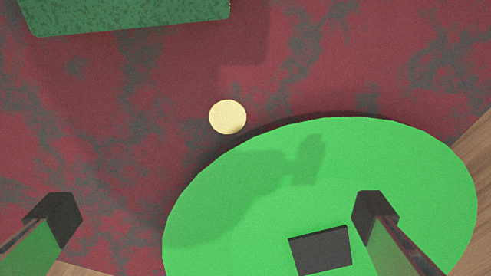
Query: Which way must you shift to be aligned with the spot at pixel <321, 132>: left or right? Format: JSON
Result: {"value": "right"}
Query: Are my finger tips less than 30 centimeters off from the tile at <321, 251>? Format: JSON
Result: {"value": true}
Query: Does the plate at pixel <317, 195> appear on the right-hand side relative to the gripper? Format: JSON
Result: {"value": true}
Query: Could you estimate how far the plate is from the camera? Answer in centimetres. Format: JSON
Result: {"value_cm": 19.8}
